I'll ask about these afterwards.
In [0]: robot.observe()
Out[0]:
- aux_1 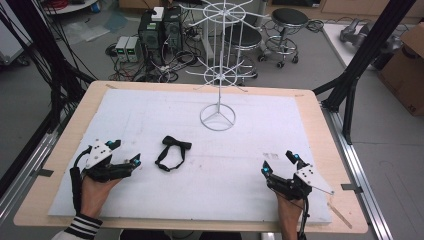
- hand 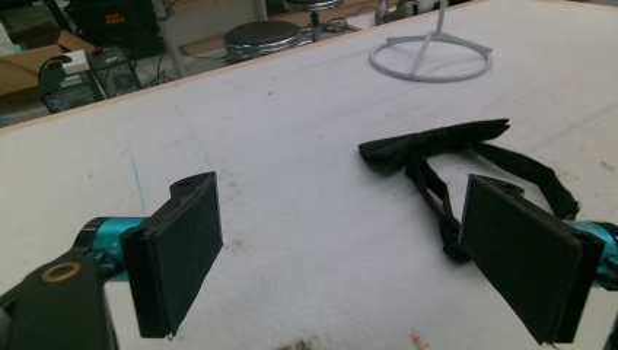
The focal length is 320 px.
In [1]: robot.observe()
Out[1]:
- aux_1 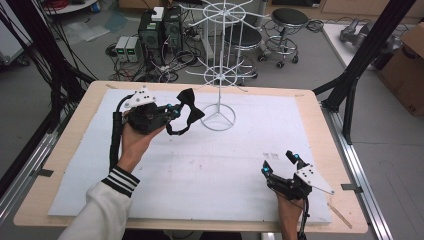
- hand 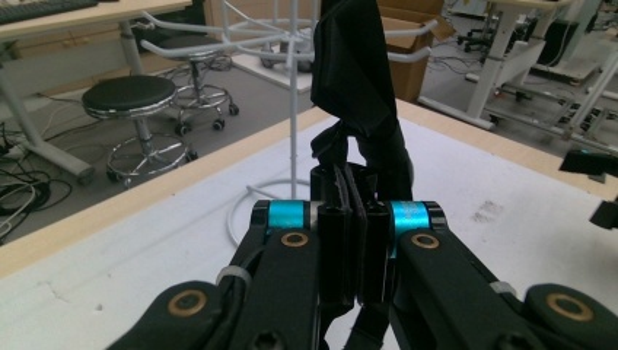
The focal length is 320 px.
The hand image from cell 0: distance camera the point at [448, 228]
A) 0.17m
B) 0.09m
A)

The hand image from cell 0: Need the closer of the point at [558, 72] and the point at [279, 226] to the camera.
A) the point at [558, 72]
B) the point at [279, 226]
B)

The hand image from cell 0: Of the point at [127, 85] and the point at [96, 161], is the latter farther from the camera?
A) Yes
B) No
B)

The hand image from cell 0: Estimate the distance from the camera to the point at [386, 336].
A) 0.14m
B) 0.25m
A)

